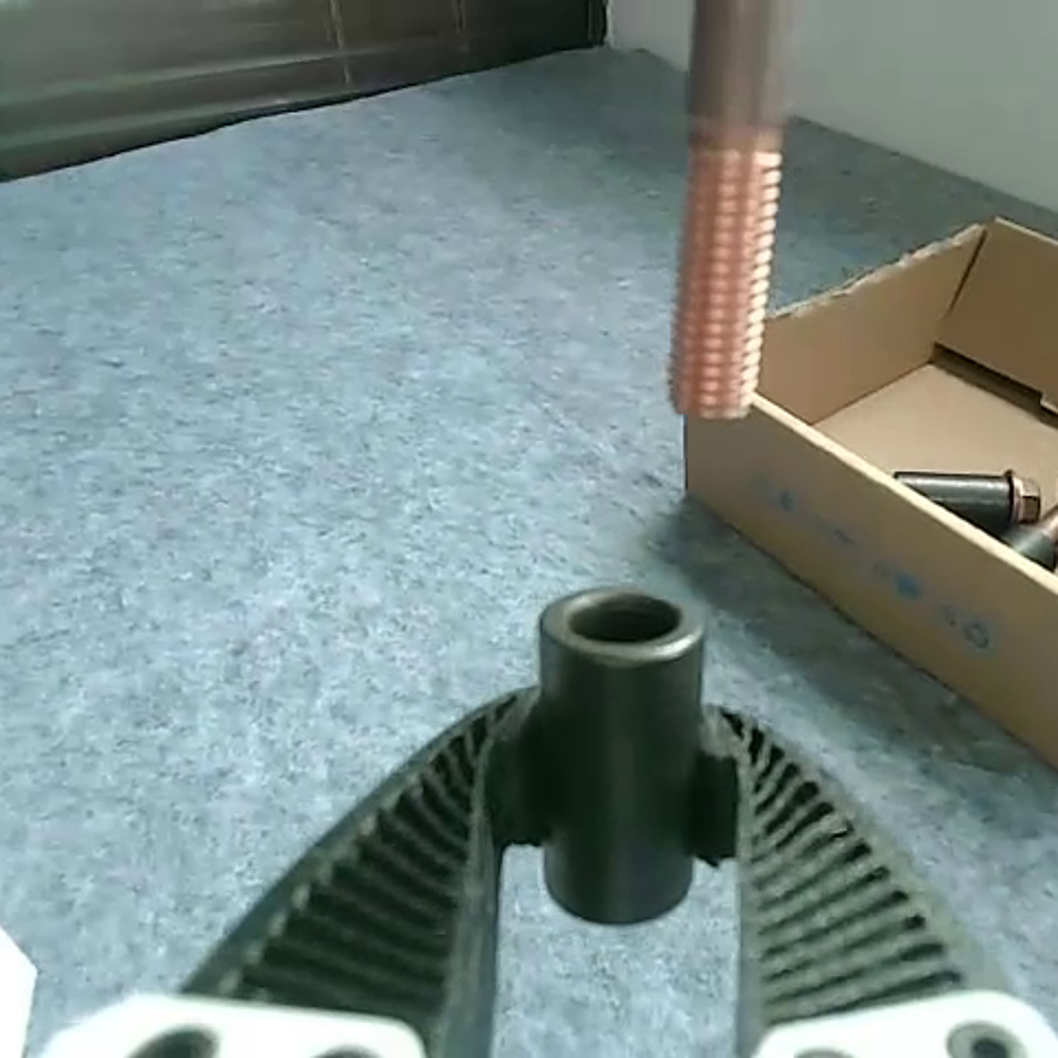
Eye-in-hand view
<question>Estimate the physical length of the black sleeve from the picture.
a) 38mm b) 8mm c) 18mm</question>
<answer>a</answer>
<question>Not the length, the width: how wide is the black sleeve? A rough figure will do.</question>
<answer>19mm</answer>
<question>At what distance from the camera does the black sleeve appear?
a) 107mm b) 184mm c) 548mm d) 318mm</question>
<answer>a</answer>
